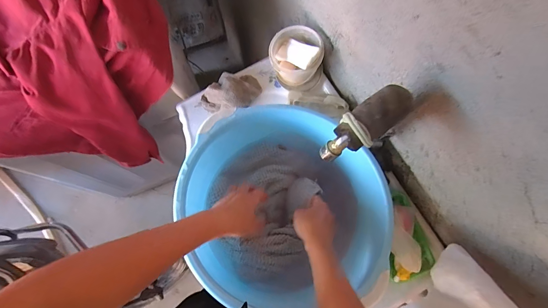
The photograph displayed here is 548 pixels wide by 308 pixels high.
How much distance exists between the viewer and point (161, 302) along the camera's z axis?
129.6 centimetres

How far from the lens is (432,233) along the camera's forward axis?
2.004 ft

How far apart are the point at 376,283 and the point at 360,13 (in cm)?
45.2

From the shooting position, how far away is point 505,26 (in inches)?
12.13

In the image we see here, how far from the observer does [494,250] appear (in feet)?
1.60

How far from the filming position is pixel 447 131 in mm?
453

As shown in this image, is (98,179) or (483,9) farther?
(98,179)

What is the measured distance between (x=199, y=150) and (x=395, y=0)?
1.260 feet

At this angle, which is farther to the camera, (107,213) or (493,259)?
(107,213)

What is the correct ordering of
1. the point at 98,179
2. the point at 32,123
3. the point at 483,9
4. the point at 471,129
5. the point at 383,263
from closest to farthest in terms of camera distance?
the point at 483,9 → the point at 471,129 → the point at 383,263 → the point at 32,123 → the point at 98,179

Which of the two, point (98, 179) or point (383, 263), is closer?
point (383, 263)

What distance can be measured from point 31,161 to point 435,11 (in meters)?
1.56

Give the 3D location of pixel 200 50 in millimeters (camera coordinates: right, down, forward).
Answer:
(-398, -557, 1611)

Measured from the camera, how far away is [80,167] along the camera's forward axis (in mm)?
1337

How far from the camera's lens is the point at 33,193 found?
140.7cm

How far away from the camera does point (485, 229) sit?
1.587ft

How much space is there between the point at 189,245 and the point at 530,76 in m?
0.44

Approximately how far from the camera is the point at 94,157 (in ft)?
4.35

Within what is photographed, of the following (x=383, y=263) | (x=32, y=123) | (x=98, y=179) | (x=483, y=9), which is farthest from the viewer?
(x=98, y=179)

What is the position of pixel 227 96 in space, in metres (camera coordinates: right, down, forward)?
(-0.102, -0.129, 0.664)

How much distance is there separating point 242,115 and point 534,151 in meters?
0.43

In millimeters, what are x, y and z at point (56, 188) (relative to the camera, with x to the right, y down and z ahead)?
(-1034, 165, 1422)

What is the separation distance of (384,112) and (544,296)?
375mm
